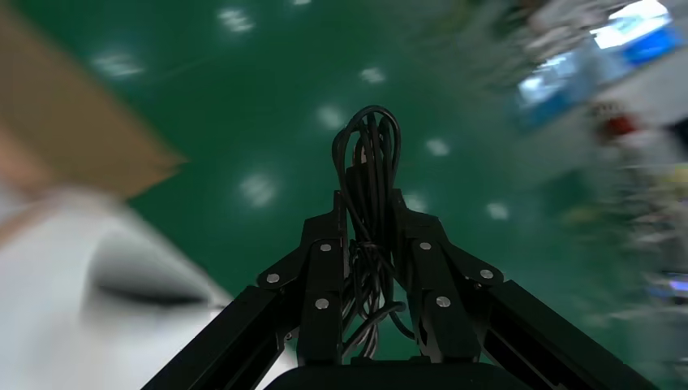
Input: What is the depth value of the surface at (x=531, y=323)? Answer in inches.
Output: roughly 3 in
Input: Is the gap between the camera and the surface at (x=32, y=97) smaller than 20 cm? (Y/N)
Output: N
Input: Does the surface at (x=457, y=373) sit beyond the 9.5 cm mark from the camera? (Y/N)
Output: N
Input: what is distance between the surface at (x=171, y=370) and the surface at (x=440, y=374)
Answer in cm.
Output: roughly 5 cm
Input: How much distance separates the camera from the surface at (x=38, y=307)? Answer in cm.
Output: roughly 31 cm
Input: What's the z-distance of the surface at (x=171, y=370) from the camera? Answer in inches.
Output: roughly 3 in
